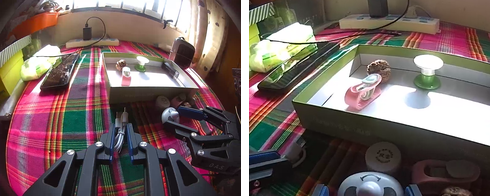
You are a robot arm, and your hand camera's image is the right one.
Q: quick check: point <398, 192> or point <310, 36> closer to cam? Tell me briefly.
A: Between point <398, 192> and point <310, 36>, the one that comes first in depth is point <398, 192>.
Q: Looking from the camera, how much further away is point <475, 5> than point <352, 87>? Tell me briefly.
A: The depth of point <475, 5> exceeds that of point <352, 87> by 23.2 centimetres.
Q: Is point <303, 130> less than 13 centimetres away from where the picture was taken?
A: No.
